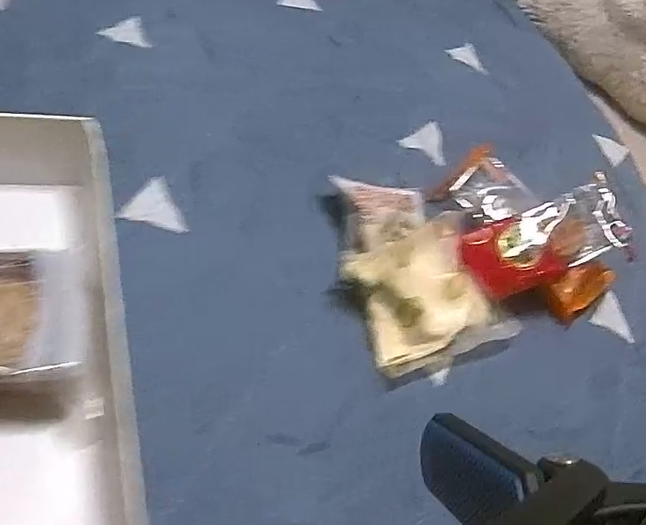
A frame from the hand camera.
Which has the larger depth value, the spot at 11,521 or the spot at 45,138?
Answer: spot at 45,138
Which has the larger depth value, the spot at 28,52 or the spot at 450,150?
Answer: spot at 450,150
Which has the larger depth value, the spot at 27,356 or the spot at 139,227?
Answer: spot at 139,227
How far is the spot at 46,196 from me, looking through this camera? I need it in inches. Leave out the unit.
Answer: 13.0
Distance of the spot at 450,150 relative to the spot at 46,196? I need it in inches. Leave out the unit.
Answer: 11.0
